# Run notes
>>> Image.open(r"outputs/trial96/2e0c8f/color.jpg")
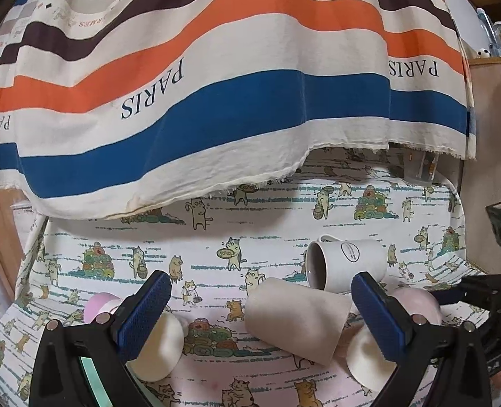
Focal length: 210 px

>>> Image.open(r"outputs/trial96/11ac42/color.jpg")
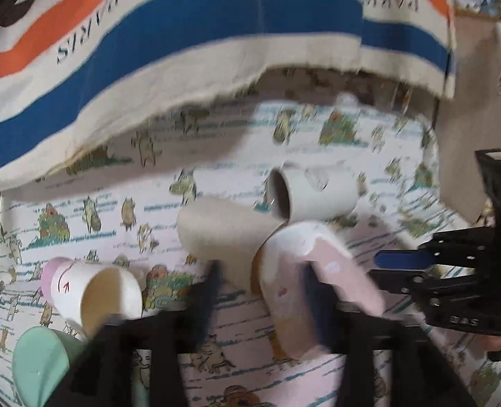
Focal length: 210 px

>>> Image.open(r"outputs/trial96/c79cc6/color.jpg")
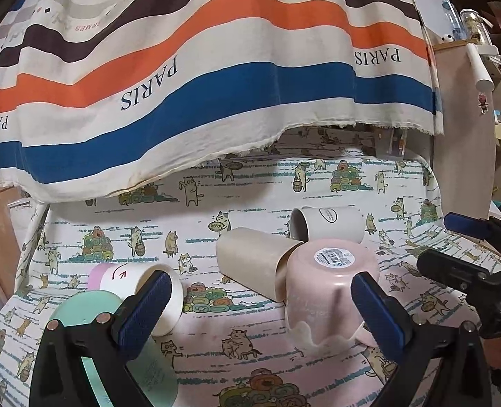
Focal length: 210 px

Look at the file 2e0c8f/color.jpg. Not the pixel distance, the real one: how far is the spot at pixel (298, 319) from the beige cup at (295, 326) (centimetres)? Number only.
0.7

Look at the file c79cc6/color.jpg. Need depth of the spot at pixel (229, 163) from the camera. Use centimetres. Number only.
36.0

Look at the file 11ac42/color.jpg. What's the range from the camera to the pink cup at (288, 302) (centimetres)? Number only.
11.5

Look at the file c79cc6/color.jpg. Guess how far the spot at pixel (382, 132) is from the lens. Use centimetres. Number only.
40.5

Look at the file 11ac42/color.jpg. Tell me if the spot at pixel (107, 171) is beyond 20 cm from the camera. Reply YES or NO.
YES.

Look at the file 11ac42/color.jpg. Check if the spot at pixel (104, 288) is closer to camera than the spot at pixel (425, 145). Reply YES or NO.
YES.

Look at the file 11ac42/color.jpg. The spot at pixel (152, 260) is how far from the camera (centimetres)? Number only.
24.0

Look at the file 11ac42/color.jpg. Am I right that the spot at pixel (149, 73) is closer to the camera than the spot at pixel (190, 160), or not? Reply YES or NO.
YES.

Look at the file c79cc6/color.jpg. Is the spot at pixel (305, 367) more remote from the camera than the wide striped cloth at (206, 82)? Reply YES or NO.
NO.

